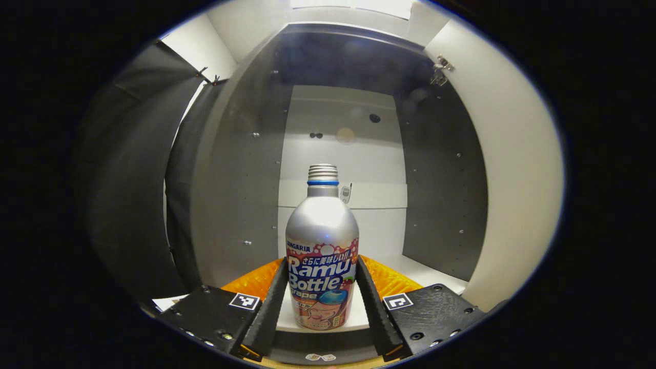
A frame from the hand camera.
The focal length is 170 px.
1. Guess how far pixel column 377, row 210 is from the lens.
0.380 meters.
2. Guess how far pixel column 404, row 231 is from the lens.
0.385 meters.
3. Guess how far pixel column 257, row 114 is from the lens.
0.201 meters.
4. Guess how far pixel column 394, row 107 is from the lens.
0.450 meters.
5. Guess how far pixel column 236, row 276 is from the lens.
0.139 meters.
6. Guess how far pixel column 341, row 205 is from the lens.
0.114 meters.
